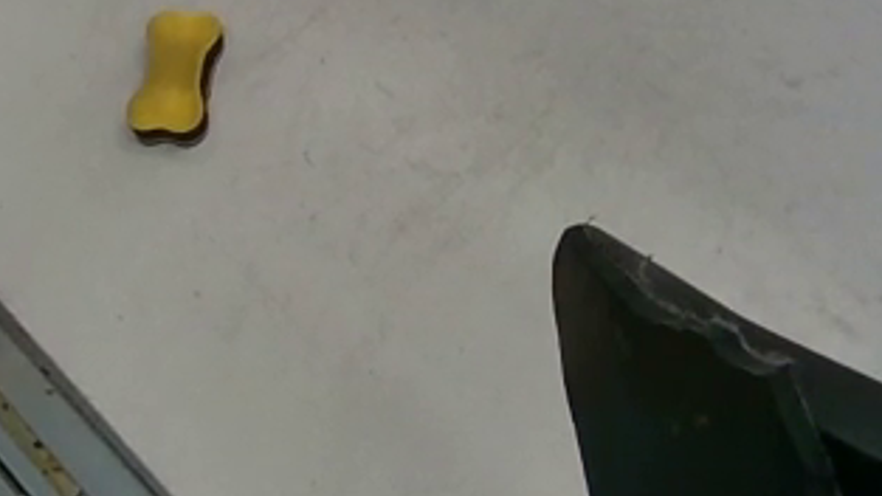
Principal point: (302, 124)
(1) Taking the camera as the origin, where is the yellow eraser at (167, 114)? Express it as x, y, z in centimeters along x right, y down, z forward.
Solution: (-6.8, -0.5, 55.4)
